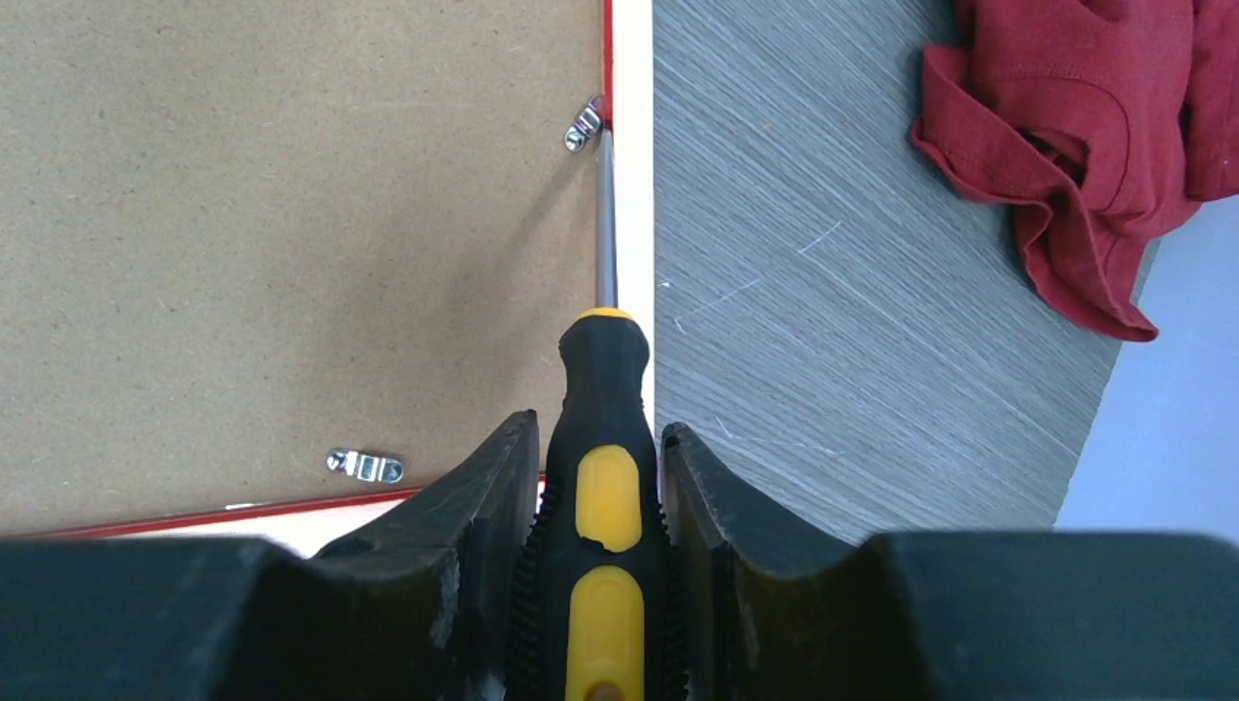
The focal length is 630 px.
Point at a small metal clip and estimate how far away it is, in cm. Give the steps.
Location: (371, 468)
Edge pixels: (326, 458), (402, 474)
Apparent size = sqrt((402 - 326)**2 + (474 - 458)**2) = 78 px
Real size ~ 2.4 cm
Distance from the camera = focal length * real size / apparent size = 630 * 2.4 / 78 = 19.4 cm
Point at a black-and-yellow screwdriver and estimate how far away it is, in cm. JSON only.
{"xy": [595, 634], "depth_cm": 9.8}
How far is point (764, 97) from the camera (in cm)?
26.3
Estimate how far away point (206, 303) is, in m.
0.18
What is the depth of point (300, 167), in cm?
18.7
